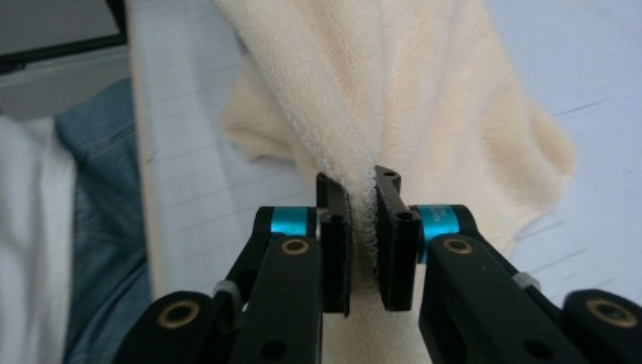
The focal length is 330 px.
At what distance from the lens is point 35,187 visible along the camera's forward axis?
10.13 inches

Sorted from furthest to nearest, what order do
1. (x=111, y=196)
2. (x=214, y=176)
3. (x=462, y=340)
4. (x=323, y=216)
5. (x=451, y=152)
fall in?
1. (x=111, y=196)
2. (x=214, y=176)
3. (x=451, y=152)
4. (x=323, y=216)
5. (x=462, y=340)

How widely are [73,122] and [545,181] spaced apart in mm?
433

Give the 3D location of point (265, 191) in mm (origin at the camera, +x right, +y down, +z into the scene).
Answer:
(-36, 7, 217)

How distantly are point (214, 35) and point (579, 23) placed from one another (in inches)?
13.73

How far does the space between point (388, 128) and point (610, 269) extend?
0.522ft

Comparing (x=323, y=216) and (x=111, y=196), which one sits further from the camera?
(x=111, y=196)

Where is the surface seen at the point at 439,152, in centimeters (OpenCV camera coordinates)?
(7.2, -1.7, 19.7)

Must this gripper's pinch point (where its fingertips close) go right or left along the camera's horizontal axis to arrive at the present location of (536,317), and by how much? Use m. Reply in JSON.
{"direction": "right", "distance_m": 0.024}

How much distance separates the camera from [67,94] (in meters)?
1.16

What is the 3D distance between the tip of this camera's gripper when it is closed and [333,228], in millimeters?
34

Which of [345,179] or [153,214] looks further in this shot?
[153,214]

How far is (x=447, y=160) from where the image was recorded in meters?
0.20

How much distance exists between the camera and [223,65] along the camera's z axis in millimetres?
282

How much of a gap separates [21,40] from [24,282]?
4.994ft

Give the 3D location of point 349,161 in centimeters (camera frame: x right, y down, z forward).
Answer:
(0.9, -0.6, 10.6)

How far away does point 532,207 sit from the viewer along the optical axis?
0.21 metres

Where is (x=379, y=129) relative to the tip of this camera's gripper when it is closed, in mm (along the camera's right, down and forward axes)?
(19, -31, 43)

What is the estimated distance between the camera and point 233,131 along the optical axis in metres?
0.24

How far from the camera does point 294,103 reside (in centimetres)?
11.4

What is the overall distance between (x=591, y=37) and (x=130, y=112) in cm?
46.1

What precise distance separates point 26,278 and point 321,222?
246 mm

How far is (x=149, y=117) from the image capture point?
0.826 feet

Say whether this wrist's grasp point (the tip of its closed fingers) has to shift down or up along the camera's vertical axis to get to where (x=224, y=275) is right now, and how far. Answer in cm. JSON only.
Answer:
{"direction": "down", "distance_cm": 4.7}

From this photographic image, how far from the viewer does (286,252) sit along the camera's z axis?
68mm

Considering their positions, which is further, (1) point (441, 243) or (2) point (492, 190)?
(2) point (492, 190)

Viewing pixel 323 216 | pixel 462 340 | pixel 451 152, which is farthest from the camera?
pixel 451 152
